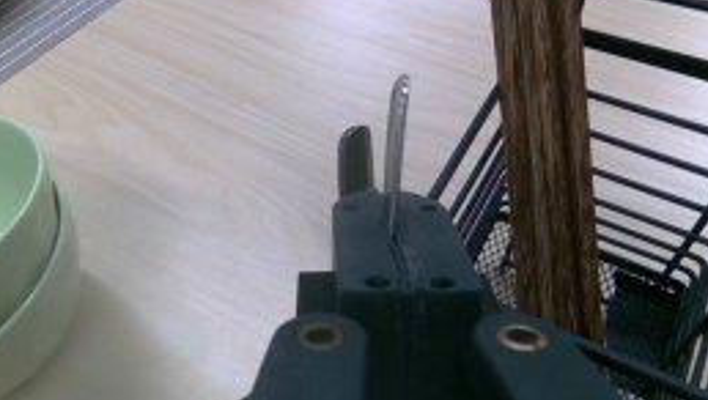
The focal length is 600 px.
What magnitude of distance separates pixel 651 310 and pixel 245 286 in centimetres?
18.3

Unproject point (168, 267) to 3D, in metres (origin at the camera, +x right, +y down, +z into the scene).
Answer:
(-0.092, 0.033, 0.291)

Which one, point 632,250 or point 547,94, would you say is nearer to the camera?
point 547,94

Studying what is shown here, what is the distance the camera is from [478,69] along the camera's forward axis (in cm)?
37.8

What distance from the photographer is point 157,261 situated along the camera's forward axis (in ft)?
0.960

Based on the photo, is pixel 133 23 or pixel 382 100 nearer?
pixel 382 100

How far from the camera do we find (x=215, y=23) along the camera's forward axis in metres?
0.418

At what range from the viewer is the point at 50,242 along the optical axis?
21.8 centimetres

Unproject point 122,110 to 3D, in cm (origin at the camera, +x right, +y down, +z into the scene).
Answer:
(-14.4, -5.5, 36.3)

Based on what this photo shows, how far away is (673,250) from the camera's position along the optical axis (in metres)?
0.273

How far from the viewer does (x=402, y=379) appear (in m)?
0.080

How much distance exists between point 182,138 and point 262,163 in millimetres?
53

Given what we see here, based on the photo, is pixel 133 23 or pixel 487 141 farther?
pixel 133 23

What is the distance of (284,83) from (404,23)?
0.099m

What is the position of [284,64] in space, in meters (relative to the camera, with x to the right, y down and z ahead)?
(-0.046, -0.088, 0.387)

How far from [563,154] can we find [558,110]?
0.013 meters

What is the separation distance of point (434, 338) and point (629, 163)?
0.285 m

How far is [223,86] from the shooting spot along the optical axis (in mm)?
374

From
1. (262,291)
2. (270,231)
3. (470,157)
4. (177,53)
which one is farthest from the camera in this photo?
(177,53)

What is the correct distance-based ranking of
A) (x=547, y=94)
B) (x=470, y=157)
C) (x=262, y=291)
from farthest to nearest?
(x=470, y=157) > (x=262, y=291) > (x=547, y=94)

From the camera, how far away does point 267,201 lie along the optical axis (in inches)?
12.42

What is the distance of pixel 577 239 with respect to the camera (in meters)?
0.182

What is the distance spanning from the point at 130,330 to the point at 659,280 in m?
0.240
